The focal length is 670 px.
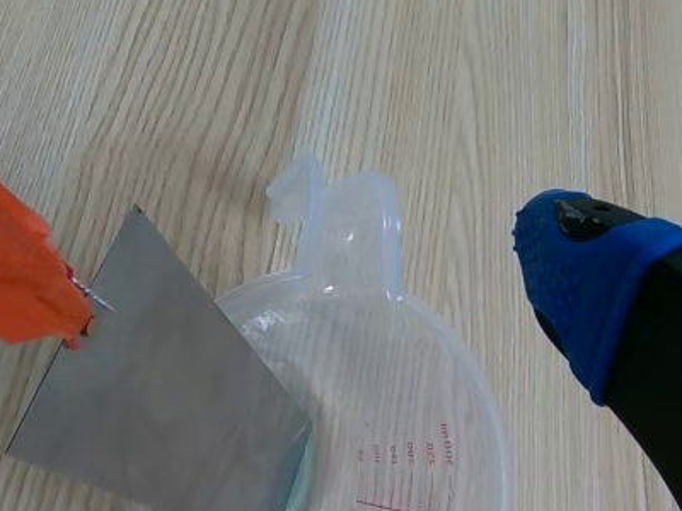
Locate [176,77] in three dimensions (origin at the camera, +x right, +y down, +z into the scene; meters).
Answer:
(-0.068, -0.074, 0.268)

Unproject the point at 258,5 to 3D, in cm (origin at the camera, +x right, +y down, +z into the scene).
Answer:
(-3.7, -11.3, 29.2)

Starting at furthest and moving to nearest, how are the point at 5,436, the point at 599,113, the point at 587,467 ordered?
the point at 599,113 > the point at 587,467 > the point at 5,436

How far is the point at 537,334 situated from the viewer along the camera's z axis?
0.996 feet

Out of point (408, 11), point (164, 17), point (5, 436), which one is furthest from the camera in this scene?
point (408, 11)

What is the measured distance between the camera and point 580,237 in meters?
0.095

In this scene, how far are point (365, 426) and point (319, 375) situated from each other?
0.027m

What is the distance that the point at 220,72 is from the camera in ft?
0.905

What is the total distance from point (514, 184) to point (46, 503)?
0.773ft

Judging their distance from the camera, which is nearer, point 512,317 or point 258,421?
point 258,421

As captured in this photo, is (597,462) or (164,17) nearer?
(164,17)

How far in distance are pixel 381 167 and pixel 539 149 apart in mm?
92

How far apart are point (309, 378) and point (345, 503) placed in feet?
0.147

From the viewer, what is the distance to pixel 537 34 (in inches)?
14.04

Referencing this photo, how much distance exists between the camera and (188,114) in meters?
0.265

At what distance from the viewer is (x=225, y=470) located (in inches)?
7.06

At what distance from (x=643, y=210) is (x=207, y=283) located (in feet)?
0.758

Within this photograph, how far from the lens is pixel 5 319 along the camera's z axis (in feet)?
0.279

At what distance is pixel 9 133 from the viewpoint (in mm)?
236

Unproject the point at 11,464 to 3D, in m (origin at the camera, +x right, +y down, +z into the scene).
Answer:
(-0.104, 0.066, 0.210)

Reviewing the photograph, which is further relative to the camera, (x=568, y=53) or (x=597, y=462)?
(x=568, y=53)

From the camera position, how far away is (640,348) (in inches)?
3.50

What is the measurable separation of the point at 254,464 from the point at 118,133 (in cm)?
13.6
